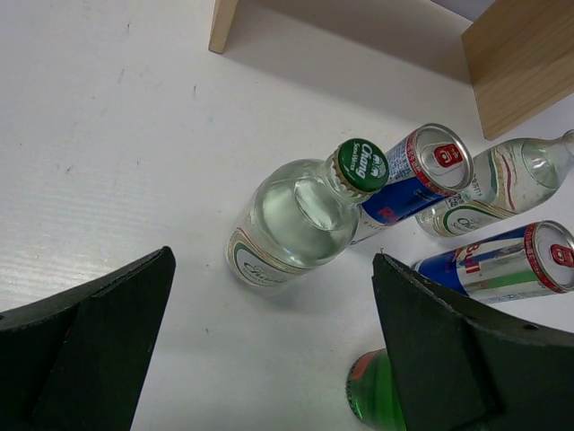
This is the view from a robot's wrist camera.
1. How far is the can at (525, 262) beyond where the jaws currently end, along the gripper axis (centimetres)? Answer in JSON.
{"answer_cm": 5.2}
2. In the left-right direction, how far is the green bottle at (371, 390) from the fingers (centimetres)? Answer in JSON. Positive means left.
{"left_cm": -7.0}
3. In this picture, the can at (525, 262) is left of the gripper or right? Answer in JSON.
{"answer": "right"}
